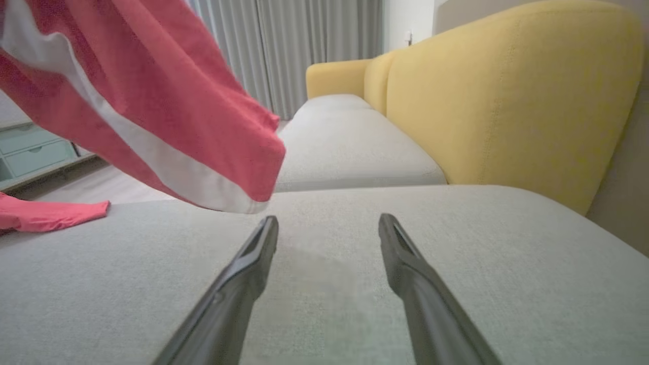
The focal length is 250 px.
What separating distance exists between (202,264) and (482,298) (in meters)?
0.28

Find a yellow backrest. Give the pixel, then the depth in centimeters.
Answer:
(507, 102), 47.4 centimeters

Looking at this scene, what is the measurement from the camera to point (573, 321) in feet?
0.64

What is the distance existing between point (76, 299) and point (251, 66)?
3801mm

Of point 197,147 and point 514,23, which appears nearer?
point 197,147

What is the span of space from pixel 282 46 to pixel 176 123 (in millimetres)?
3713

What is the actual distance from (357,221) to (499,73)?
422 mm

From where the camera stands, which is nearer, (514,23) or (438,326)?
(438,326)

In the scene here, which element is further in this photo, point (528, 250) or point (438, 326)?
point (528, 250)

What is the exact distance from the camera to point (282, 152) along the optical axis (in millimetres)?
208

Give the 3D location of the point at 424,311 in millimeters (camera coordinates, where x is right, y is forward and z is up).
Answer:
(27, 66, -29)

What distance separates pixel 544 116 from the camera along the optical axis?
1.538 feet

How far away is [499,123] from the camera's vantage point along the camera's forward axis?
1.622 ft

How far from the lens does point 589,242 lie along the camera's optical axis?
0.28 metres

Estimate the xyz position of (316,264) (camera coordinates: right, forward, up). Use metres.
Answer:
(-0.009, 0.266, -0.066)

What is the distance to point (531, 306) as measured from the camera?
208mm

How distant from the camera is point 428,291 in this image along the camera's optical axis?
69 millimetres

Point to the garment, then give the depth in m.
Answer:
(152, 102), 0.196 m

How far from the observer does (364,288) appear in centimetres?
23.5
